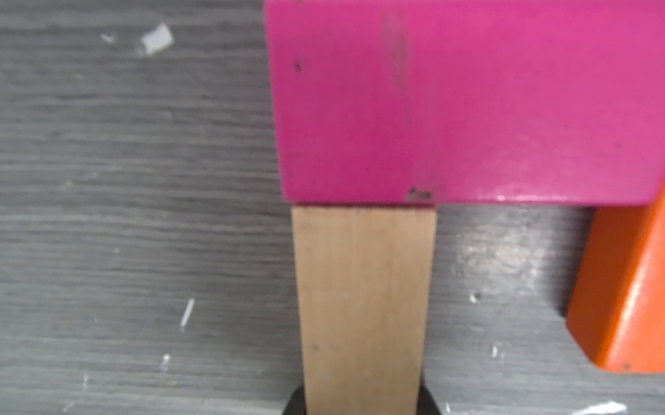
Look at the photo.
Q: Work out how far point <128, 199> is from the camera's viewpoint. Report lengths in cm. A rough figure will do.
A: Estimated at 7 cm.
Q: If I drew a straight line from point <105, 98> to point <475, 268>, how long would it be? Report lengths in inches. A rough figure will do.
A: Straight line: 3 in.
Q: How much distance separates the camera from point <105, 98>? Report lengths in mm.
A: I'd say 67 mm.
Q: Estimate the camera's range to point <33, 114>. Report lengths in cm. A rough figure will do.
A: Around 7 cm.
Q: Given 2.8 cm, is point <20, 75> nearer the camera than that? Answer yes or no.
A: no
